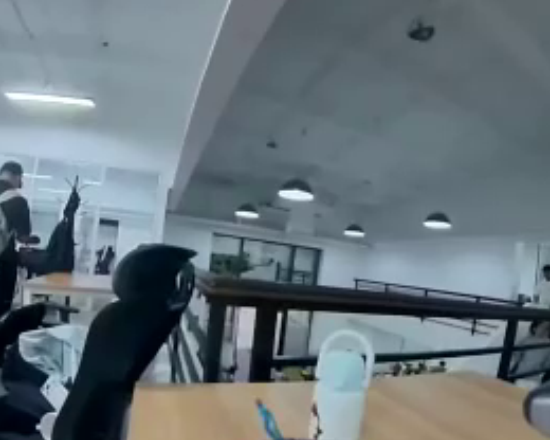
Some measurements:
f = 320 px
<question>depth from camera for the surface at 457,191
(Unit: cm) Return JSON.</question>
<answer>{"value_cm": 585.4}</answer>
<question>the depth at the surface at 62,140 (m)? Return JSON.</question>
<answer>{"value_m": 4.535}</answer>
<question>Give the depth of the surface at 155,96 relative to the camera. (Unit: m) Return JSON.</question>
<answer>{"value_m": 4.961}</answer>
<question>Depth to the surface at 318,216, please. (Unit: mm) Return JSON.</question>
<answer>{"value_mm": 6686}</answer>
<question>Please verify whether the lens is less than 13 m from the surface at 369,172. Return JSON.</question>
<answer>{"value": true}</answer>
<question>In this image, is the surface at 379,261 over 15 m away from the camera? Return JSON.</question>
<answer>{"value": false}</answer>
